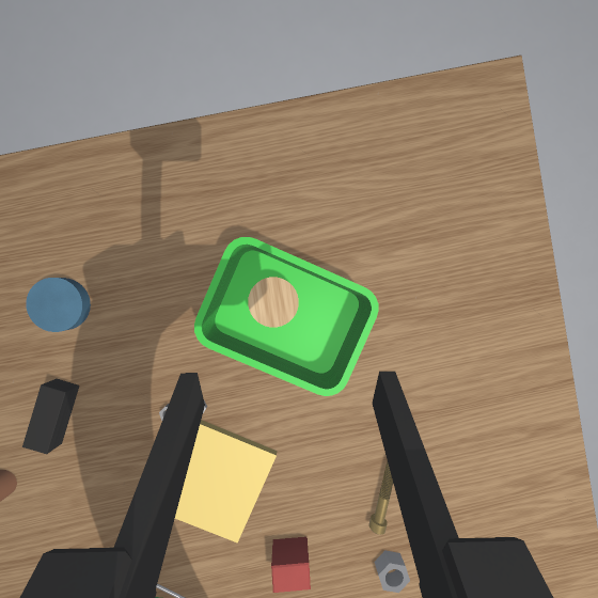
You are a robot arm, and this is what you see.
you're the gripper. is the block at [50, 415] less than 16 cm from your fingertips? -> no
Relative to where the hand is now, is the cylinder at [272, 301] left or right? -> left
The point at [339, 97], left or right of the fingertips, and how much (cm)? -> right by 5.6 cm
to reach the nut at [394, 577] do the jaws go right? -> yes
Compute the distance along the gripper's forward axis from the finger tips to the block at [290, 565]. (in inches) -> approximately 1.6 in
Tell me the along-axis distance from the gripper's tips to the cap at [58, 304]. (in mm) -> approximately 198 mm
